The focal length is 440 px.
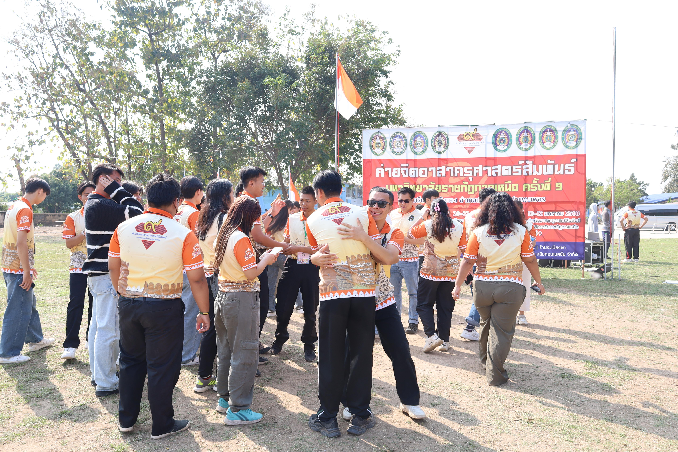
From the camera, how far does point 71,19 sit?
71.2 ft

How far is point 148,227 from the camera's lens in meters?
3.10

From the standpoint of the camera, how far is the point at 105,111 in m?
21.9

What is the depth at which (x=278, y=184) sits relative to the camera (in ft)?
79.3

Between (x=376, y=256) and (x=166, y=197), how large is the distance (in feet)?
5.27

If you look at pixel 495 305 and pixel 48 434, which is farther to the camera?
pixel 495 305

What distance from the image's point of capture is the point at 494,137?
32.0 ft

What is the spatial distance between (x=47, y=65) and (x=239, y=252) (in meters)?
24.4

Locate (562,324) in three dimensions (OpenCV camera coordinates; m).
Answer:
(3.32, 1.46, 6.55)

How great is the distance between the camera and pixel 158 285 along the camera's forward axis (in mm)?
3090

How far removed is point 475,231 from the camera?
14.3 ft

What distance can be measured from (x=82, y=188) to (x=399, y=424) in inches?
162

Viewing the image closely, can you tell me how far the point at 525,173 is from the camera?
31.5 ft

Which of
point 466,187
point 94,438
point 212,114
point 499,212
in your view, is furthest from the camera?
point 212,114

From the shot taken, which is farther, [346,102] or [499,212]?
[346,102]

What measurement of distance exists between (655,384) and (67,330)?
6111 mm

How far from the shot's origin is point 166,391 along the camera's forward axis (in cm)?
317

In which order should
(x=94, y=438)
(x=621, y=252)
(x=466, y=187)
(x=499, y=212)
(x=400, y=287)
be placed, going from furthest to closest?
(x=621, y=252)
(x=466, y=187)
(x=400, y=287)
(x=499, y=212)
(x=94, y=438)

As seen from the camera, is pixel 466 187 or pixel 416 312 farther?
pixel 466 187

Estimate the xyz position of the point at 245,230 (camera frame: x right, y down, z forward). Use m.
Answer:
(-0.74, 0.03, 3.50)

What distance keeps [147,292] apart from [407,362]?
1.99m

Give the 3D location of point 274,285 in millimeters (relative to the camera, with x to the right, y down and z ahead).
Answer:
(-976, 903, 6641)

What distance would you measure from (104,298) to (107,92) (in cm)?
2116
